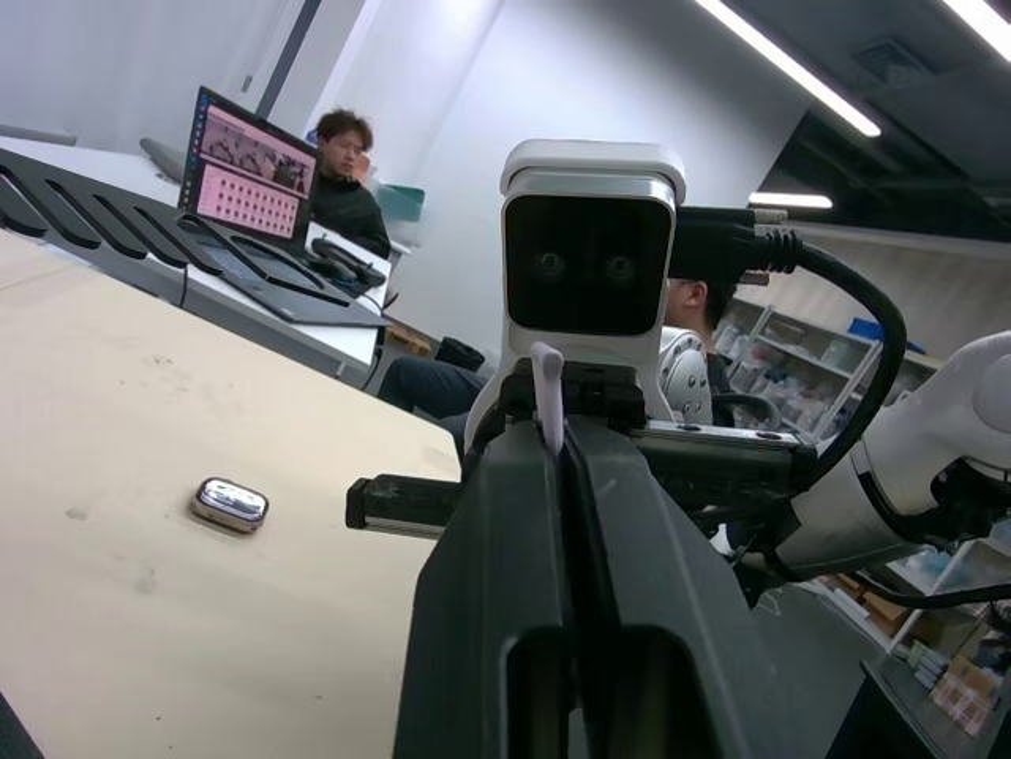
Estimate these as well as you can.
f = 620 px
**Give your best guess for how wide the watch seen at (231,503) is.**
2.8 cm

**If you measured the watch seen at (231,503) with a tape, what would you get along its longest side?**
4.1 cm

